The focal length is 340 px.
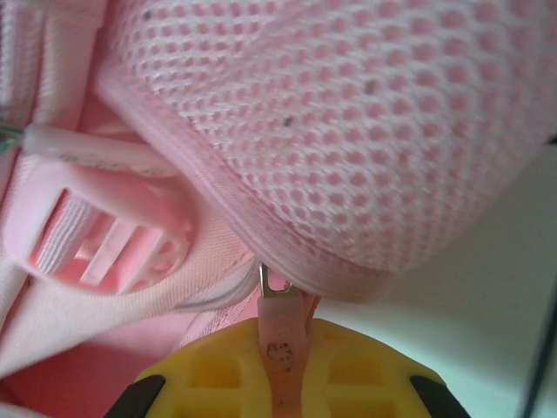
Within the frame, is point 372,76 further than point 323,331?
No

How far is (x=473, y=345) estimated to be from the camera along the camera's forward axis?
111mm

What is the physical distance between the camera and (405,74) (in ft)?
0.193

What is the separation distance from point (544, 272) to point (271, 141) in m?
0.094

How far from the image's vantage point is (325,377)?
6.3 cm

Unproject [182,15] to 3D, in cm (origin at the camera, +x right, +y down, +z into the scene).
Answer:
(-2.0, -4.2, 7.2)

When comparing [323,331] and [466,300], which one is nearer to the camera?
[323,331]

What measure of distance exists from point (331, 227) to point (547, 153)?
81 mm

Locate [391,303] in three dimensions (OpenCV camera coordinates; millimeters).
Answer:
(41, 33, 126)

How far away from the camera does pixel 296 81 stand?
67 mm

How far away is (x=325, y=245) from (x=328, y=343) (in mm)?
22

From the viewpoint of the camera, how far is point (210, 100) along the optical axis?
7.5cm

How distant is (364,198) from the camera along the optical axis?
2.65 inches

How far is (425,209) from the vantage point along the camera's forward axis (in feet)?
0.224

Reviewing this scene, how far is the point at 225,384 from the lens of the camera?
2.66 inches

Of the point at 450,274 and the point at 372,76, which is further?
the point at 450,274

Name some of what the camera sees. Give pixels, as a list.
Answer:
- mesh panel [348, 113]

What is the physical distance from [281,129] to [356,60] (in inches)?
0.75
